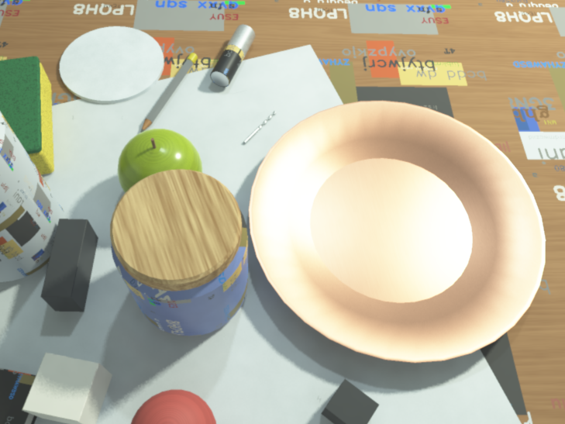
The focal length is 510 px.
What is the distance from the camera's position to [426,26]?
574 mm

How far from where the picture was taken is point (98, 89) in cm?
49.9

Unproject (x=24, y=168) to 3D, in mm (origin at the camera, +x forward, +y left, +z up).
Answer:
(344, 173, 29)

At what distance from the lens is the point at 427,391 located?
380 mm

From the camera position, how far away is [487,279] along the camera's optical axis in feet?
1.36

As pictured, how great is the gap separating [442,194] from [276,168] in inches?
5.90

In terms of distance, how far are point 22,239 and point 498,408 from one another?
36.6 centimetres

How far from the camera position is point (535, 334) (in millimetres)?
406

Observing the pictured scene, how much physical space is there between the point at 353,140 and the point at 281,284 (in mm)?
162

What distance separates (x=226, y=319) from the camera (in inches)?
15.11

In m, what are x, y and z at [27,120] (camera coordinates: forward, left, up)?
(0.435, 0.216, 0.078)

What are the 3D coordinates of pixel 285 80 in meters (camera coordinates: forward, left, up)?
(0.523, -0.003, 0.133)

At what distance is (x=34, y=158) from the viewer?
431 millimetres

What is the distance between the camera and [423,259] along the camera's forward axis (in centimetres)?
42.8

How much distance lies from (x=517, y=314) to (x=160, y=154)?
0.30 metres

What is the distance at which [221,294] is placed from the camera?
33.5 centimetres

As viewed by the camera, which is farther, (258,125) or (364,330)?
(258,125)

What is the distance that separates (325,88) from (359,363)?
273 mm

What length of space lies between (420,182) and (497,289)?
0.377 feet
